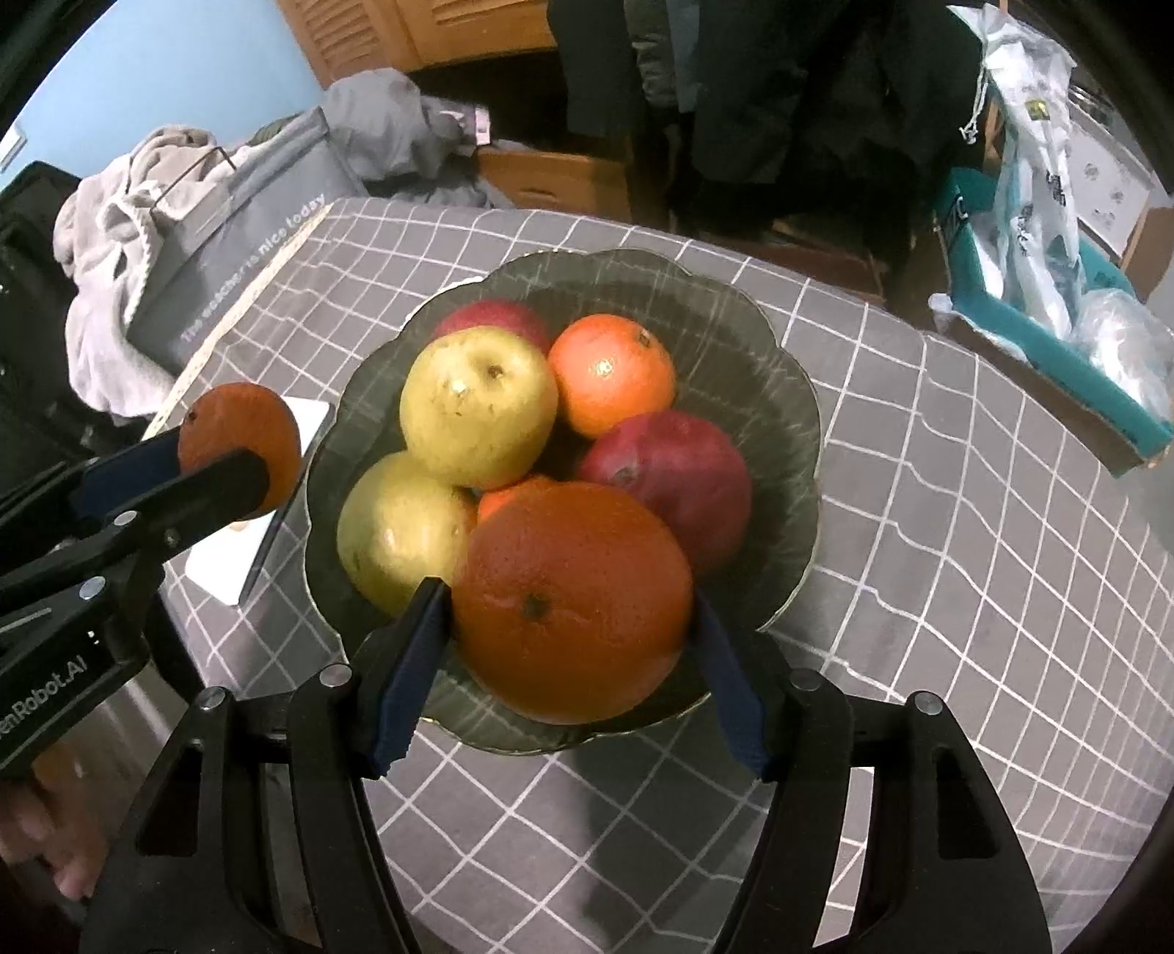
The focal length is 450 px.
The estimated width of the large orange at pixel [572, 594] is 2.3 in.
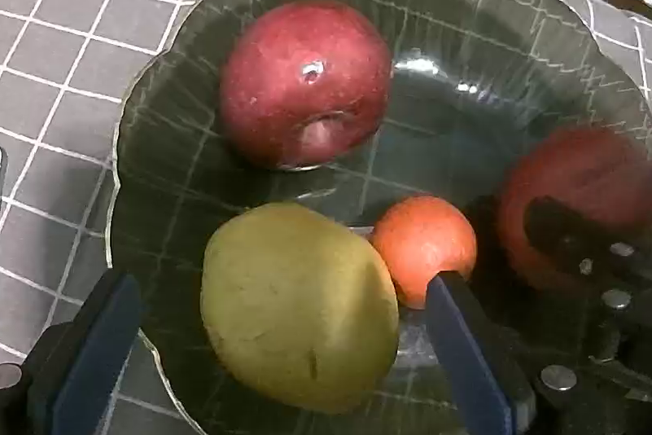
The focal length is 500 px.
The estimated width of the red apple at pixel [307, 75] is 2.6 in.
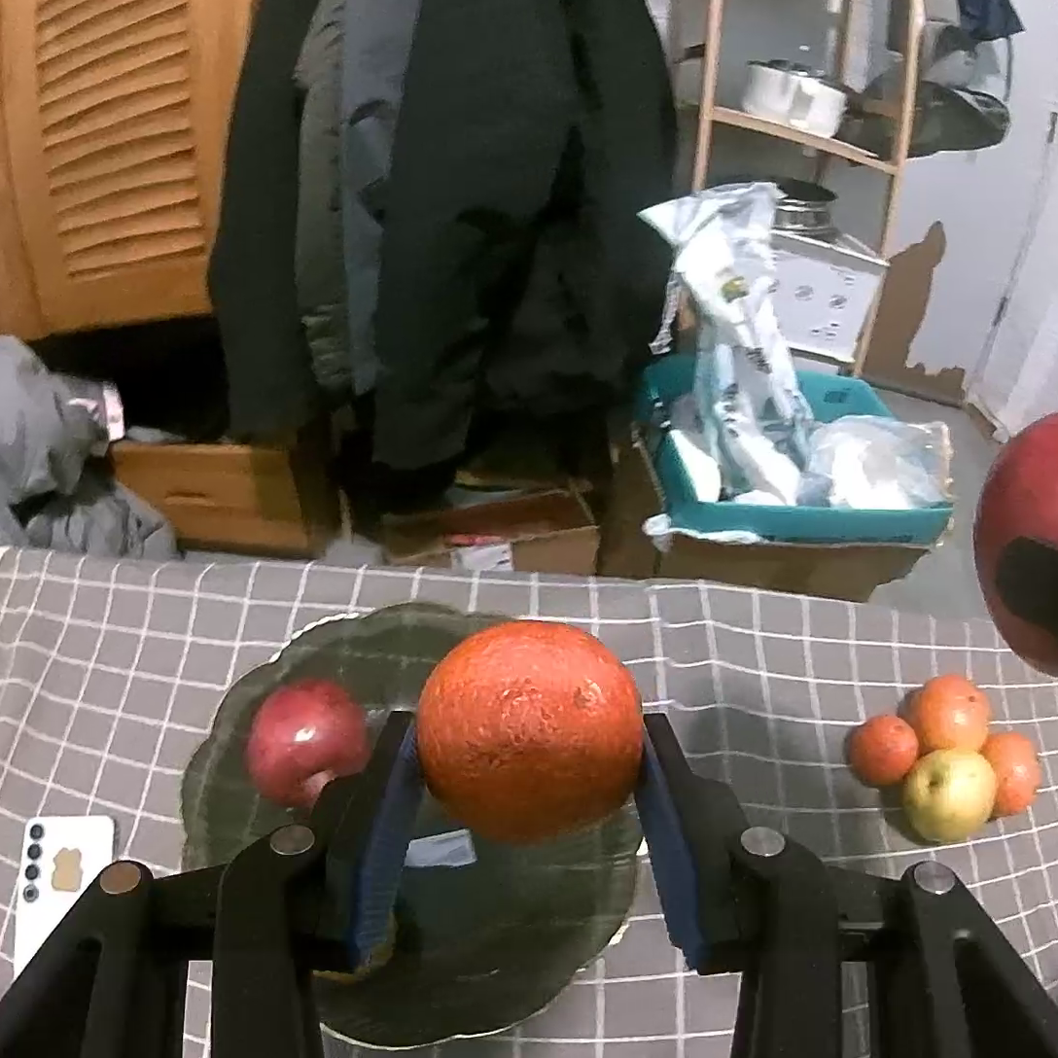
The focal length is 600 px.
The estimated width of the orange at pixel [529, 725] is 1.6 in.
